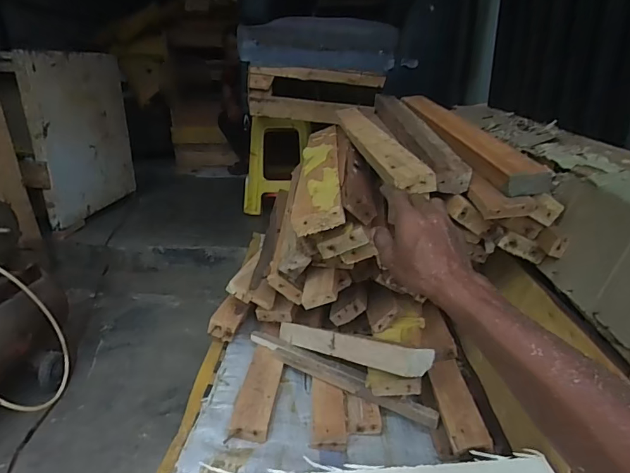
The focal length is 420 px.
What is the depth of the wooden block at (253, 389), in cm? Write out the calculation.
Edges: (267, 348), (246, 439)
Physical size ~ 16.8 cm
Size in the image = sqrt((267 - 246)**2 + (439 - 348)**2) = 93 px
Depth = focal length * physical size / size in the image = 420 * 16.8 / 93 = 75.9 cm
